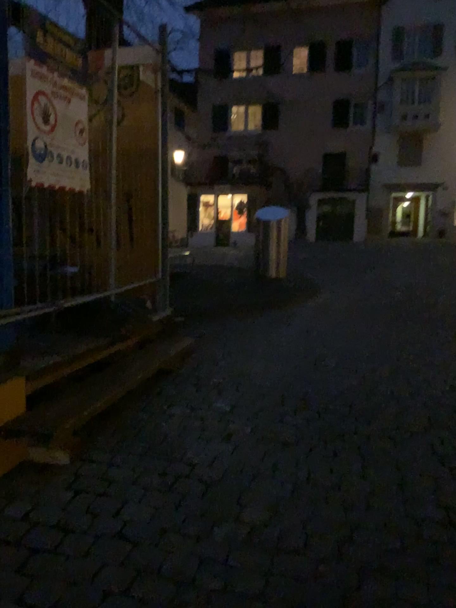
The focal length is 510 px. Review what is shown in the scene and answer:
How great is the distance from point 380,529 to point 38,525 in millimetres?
1392

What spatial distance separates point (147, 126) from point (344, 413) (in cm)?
265

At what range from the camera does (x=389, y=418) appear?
320 cm

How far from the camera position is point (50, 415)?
2.43 metres

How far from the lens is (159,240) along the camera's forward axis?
14.7 ft

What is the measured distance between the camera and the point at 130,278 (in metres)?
3.85

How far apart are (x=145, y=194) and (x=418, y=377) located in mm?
2610

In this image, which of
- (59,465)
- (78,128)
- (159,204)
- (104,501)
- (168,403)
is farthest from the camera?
(159,204)

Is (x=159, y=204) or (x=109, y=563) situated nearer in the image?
(x=109, y=563)

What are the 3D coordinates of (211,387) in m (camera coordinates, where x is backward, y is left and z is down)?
(-3.59, 0.11, 0.64)

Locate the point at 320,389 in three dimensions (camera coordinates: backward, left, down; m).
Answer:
(-3.63, -0.67, 0.66)

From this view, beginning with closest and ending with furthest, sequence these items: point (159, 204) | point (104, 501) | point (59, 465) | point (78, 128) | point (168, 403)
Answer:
1. point (104, 501)
2. point (59, 465)
3. point (78, 128)
4. point (168, 403)
5. point (159, 204)

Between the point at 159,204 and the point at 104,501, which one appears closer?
the point at 104,501

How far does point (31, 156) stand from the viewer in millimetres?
2557

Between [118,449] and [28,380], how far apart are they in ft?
1.92

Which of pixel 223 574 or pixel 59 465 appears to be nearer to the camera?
pixel 223 574

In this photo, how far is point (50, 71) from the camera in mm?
2650

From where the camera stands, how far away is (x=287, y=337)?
4.86m

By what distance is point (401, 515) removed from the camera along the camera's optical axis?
87.0 inches

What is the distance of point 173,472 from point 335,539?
82 cm

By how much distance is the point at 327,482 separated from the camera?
244cm

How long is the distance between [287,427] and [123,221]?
184 centimetres

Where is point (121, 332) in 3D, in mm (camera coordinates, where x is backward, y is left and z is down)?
(-3430, 717, 238)
